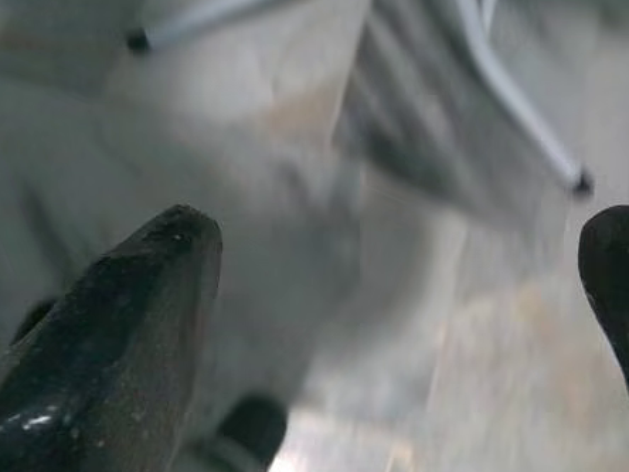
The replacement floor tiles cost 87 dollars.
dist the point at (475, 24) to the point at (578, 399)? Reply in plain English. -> It comes to 43.7 cm.
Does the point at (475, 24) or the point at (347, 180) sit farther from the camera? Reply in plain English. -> I think the point at (347, 180).
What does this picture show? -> It is a blurry view down at a pale tiled floor, with light metal legs with dark tips at the top and dark gripper fingers at the edges.
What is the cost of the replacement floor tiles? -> The replacement floor tiles cost 87 dollars.
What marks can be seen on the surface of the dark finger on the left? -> Small pale specks
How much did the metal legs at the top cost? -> The photo can't tell me what they cost.
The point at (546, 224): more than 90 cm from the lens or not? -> no
